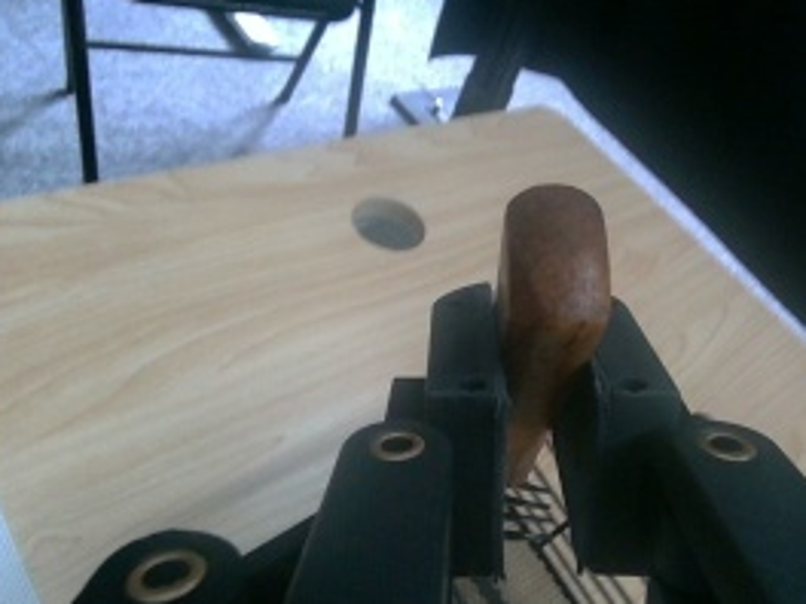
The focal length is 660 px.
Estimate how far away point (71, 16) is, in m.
0.864
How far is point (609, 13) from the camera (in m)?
1.439
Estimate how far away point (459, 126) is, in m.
0.538
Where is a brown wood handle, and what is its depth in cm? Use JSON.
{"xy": [554, 282], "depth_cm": 8.0}
